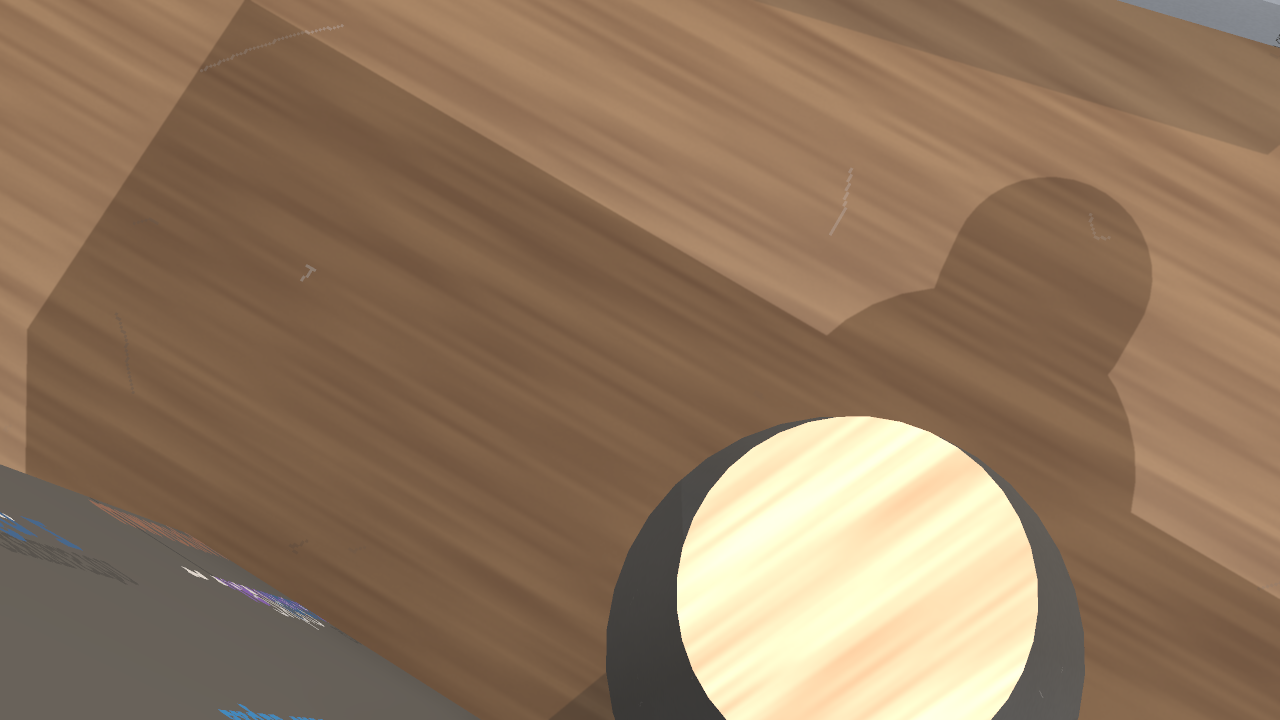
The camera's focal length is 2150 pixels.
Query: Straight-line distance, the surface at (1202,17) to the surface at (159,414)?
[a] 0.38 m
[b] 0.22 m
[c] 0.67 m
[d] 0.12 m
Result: [b]
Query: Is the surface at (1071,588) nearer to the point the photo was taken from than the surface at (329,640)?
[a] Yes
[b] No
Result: [a]
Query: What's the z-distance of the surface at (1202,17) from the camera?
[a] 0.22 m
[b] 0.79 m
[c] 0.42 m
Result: [c]
